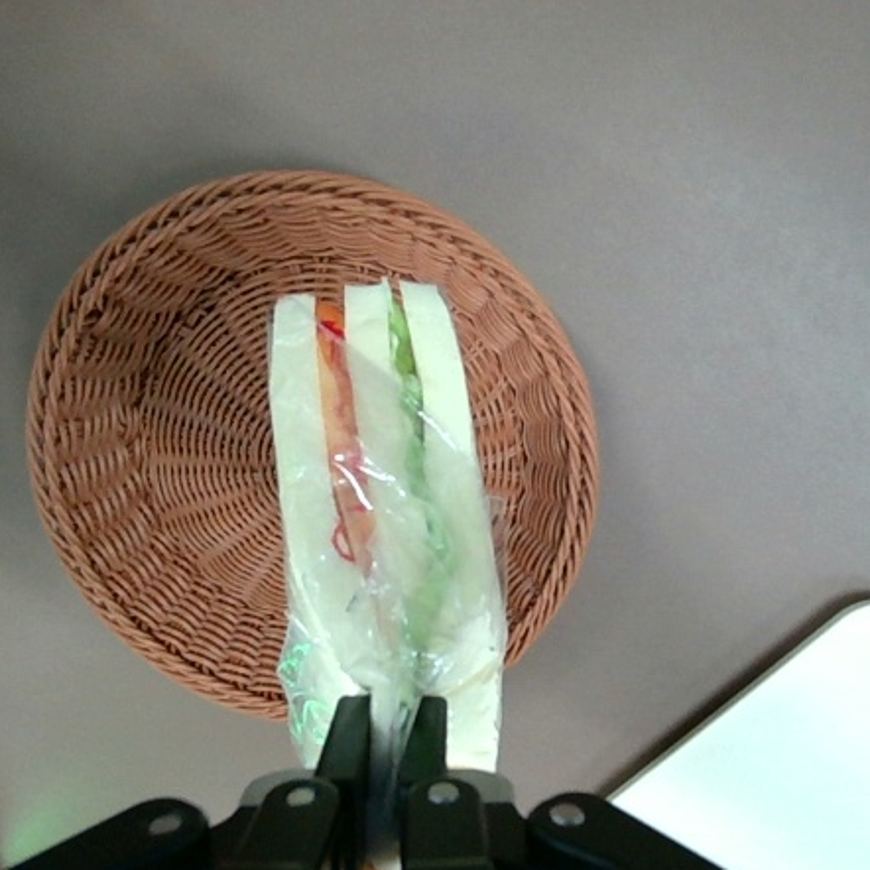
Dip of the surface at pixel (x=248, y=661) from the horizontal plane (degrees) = 61 deg
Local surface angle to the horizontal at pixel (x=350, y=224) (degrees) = 59 deg
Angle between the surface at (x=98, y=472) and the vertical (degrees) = 27 deg
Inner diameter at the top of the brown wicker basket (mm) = 268 millimeters
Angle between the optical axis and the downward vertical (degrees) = 16 deg
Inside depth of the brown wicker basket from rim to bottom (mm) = 44 millimeters
